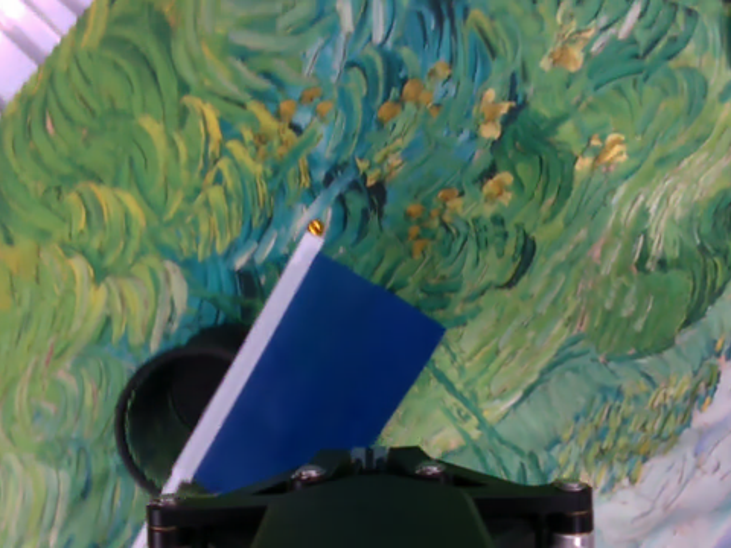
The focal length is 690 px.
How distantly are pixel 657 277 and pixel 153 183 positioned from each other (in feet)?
1.102

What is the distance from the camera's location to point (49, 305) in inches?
17.78

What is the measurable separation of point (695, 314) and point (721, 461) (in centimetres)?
10.4

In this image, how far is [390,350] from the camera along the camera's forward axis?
0.411 metres

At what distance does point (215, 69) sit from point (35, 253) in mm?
166

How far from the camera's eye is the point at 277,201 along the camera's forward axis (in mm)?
449

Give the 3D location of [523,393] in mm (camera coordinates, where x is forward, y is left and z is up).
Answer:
(459, -106, -80)

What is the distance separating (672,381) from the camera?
0.460 metres

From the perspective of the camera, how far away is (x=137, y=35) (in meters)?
0.441

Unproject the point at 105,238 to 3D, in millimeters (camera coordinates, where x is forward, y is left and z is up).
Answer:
(448, 168, 23)

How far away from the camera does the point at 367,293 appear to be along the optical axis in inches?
15.03

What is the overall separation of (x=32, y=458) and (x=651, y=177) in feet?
1.469

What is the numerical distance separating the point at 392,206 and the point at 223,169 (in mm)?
112

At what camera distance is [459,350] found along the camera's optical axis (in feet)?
1.499

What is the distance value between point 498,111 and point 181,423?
11.35 inches

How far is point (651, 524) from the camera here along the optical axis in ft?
1.531

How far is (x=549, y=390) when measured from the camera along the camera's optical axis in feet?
1.507

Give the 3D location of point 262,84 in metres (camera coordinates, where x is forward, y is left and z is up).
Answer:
(0.444, 0.066, 0.121)
